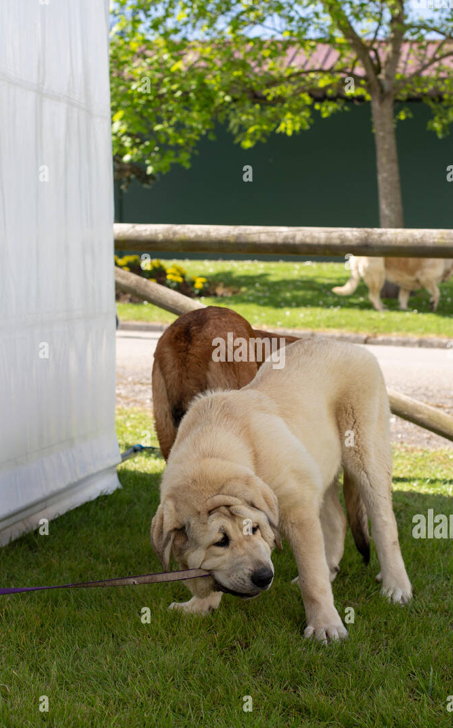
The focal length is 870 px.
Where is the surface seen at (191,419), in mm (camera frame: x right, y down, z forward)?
(-161, 259, 4055)

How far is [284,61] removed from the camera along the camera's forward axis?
21085 mm

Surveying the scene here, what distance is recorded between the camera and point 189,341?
202 inches

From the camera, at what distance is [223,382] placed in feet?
16.5

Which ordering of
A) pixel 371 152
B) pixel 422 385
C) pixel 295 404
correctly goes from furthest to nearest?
pixel 371 152
pixel 422 385
pixel 295 404

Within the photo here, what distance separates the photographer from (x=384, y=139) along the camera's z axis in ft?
61.0

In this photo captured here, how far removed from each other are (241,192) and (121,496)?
72.8 ft

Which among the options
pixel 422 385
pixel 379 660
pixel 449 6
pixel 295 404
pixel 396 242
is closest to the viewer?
pixel 379 660

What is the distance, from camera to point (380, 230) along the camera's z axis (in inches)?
235

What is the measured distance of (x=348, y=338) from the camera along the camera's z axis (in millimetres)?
14731

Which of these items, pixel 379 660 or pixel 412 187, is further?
pixel 412 187

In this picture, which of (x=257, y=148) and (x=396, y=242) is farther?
(x=257, y=148)

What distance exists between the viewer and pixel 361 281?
67.1 ft

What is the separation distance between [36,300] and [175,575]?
7.78 ft

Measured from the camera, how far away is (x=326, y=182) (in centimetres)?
2692

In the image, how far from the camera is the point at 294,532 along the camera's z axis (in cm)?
378

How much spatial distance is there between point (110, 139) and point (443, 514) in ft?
11.5

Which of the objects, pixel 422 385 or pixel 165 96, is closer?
pixel 422 385

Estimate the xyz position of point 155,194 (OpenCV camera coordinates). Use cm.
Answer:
(-223, -529, 2751)

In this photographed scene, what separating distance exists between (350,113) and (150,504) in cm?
2245

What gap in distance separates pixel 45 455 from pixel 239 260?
859 inches

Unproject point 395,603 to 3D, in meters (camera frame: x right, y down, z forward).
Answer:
(0.80, 1.13, 4.10)

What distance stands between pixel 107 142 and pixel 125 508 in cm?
263
